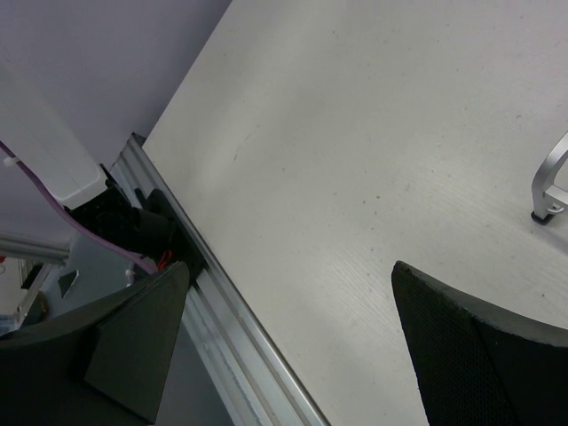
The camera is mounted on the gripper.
Along the camera's viewing axis, the point at 307,376 is 33.9 cm out.
The depth at the point at 141,204 is 60.2 cm.
In this image, the point at 96,287 is behind the point at 210,185 by roughly 11.5 cm.
